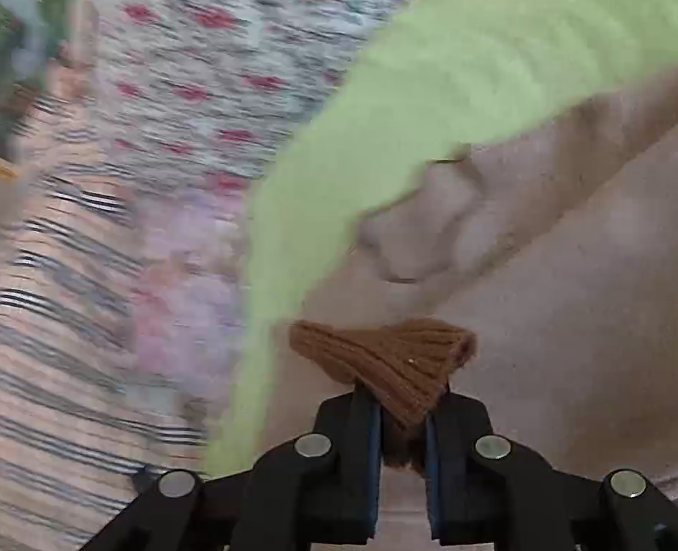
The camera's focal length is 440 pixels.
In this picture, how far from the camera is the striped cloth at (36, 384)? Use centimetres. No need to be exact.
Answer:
61 cm
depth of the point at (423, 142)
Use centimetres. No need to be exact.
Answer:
35 cm
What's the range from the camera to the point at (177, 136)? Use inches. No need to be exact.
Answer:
25 in
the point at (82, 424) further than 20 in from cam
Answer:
Yes
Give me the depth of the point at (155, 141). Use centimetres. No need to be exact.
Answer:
65 cm
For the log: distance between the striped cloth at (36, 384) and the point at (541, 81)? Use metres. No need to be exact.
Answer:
0.81 m
